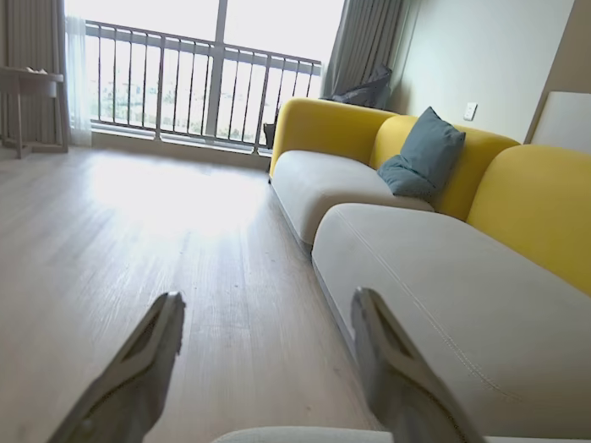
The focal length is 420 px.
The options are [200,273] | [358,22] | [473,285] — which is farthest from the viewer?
[358,22]

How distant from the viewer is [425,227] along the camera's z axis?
130.4cm

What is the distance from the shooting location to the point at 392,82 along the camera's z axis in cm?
310.5

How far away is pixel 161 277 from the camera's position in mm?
1400

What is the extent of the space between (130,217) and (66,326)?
87.0cm

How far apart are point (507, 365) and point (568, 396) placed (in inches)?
3.46

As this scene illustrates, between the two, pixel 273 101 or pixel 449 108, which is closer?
pixel 449 108

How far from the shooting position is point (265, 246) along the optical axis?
6.042ft

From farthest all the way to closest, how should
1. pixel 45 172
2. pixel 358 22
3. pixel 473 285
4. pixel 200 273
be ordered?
1. pixel 358 22
2. pixel 45 172
3. pixel 200 273
4. pixel 473 285

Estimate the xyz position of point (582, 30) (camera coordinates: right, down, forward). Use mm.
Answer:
(1067, -709, 1625)

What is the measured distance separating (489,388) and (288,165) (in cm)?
172.3

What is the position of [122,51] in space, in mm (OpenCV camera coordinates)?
(-1291, -1266, 3055)

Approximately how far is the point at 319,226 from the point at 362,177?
0.38 meters

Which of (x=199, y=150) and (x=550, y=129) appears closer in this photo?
(x=550, y=129)

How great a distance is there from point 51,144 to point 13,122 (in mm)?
268

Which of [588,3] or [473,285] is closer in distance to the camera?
[473,285]

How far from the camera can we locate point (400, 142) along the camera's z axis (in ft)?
7.12

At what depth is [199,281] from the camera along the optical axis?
143.1 cm

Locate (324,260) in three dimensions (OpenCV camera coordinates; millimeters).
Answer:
(98, 136, 1445)

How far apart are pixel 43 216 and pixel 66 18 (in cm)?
172.5

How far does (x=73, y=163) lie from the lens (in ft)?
8.38

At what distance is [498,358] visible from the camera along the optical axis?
696 mm

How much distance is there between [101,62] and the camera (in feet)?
10.02
